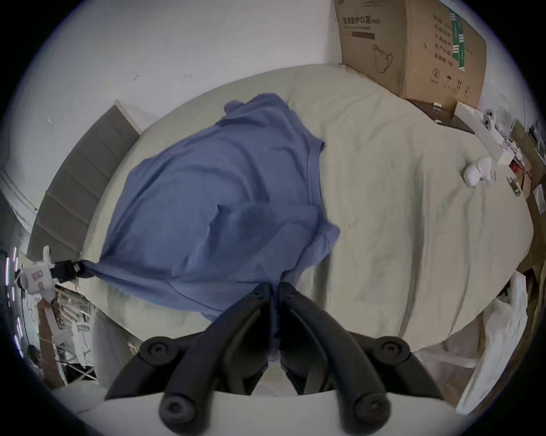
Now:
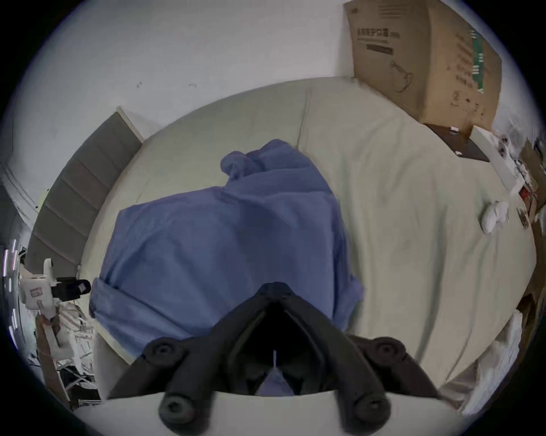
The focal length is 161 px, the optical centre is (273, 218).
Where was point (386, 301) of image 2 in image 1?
[366, 229]
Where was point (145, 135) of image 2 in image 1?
[143, 127]
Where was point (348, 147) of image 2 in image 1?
[327, 114]
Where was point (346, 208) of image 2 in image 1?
[323, 156]
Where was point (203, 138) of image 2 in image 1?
[199, 119]
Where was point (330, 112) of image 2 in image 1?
[314, 90]
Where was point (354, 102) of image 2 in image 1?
[337, 82]
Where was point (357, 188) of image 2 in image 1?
[333, 141]
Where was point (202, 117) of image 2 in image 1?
[197, 104]
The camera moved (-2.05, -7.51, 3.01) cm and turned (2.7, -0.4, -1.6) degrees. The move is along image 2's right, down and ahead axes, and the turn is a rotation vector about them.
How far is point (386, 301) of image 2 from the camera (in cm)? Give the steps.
Same point in image 1: (366, 229)
Lens distortion: too large to triangulate
Depth by eye ≈ 14.7 cm
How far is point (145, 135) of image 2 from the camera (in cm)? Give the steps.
Same point in image 1: (143, 127)
Lens distortion: too large to triangulate
Depth by eye ≈ 86.2 cm
